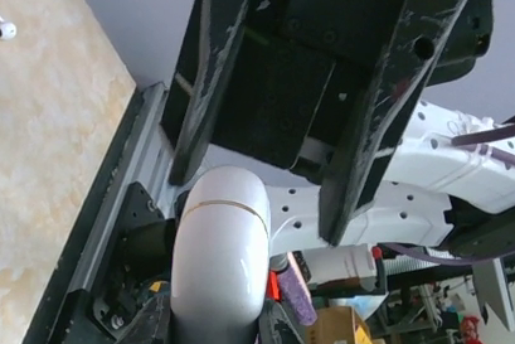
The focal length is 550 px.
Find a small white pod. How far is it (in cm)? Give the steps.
Position in the image: (220, 266)
Edges: (173, 267), (267, 275)
Size in the image = sqrt((267 - 173)**2 + (275 - 267)**2) = 94 px
Physical size ~ 2.2 cm
Depth = focal length * physical size / size in the image = 550 * 2.2 / 94 = 12.9 cm
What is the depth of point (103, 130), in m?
0.626
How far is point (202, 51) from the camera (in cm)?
18.3
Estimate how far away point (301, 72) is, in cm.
22.1
